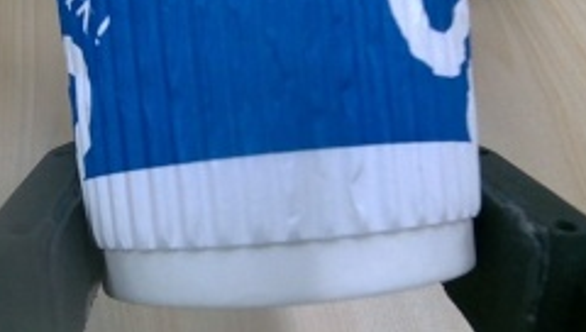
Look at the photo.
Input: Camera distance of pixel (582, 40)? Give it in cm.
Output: 23.9 cm.
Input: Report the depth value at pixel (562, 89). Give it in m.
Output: 0.228 m.
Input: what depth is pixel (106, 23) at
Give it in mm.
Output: 63 mm.
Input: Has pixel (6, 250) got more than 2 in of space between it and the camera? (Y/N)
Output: Y.
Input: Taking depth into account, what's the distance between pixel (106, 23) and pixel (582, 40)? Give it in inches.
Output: 9.1 in.
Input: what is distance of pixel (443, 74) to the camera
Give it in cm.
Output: 7.0 cm.
